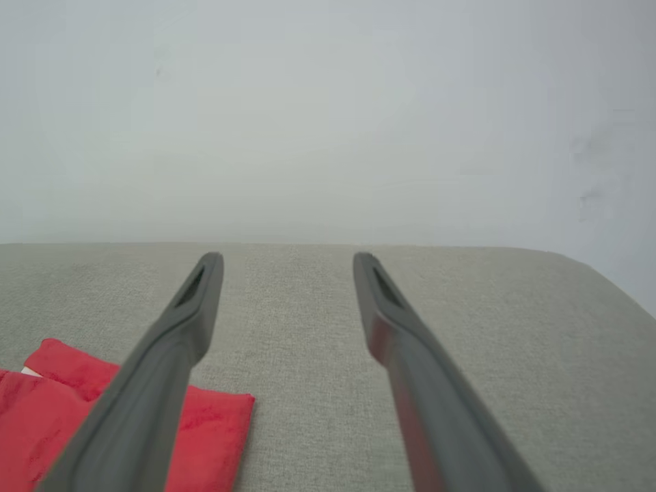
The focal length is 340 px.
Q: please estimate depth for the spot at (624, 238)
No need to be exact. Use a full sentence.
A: Along the camera's viewing axis, the spot at (624, 238) is 0.67m out.
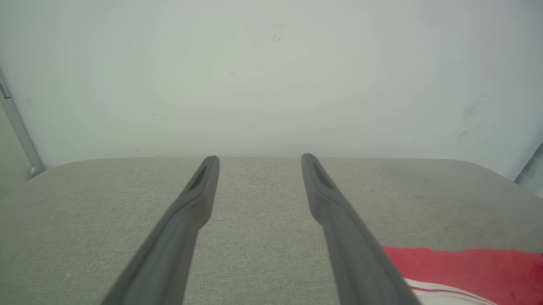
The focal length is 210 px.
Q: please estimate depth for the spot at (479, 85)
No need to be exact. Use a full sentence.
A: Along the camera's viewing axis, the spot at (479, 85) is 0.66m out.
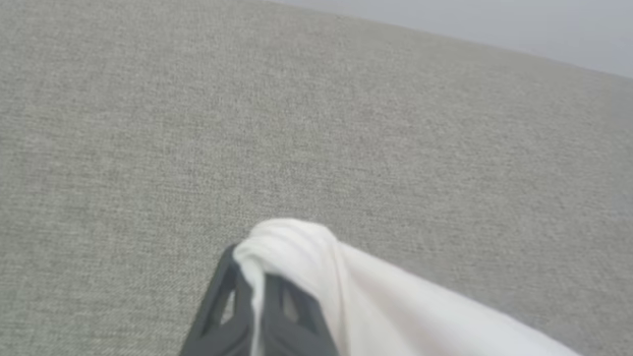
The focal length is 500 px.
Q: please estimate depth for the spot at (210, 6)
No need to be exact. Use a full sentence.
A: Along the camera's viewing axis, the spot at (210, 6) is 0.32m out.
